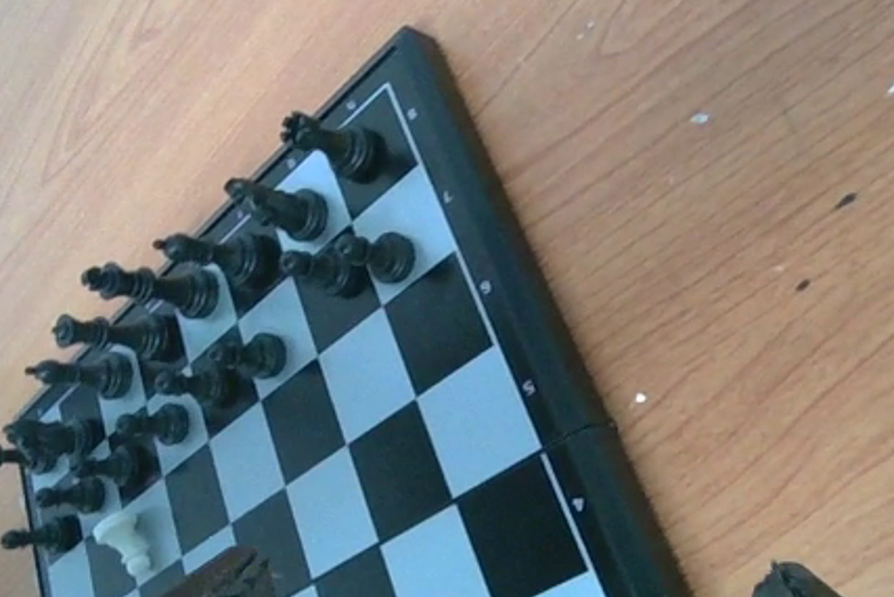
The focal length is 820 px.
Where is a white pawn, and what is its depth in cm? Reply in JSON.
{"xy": [118, 533], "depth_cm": 30.5}
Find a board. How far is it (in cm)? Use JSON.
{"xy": [430, 480], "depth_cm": 23.5}
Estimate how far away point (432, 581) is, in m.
0.231
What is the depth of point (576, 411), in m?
0.213
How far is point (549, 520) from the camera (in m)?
0.211
